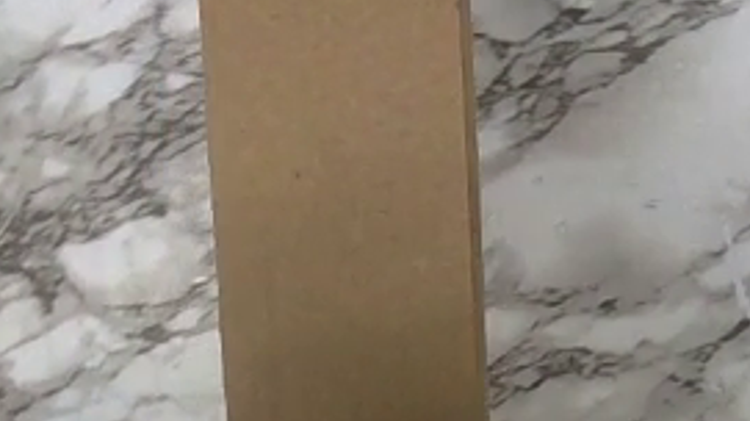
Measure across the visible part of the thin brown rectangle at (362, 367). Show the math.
Physical size ≈ 3.0 cm
Opposite edges: (225, 376), (482, 361)
Apparent size = √((482 - 225)² + (376 - 361)²) = 257 px
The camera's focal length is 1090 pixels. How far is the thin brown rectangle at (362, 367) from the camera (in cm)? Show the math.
Depth = focal length × physical size / apparent size = 1090 × 3.0 / 257 = 12.7 cm
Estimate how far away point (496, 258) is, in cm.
27.4
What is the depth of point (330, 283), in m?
0.126
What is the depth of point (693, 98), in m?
0.262
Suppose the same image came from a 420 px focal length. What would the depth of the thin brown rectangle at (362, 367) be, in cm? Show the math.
Depth = focal length × physical size / apparent size = 420 × 3.0 / 257 = 4.9 cm
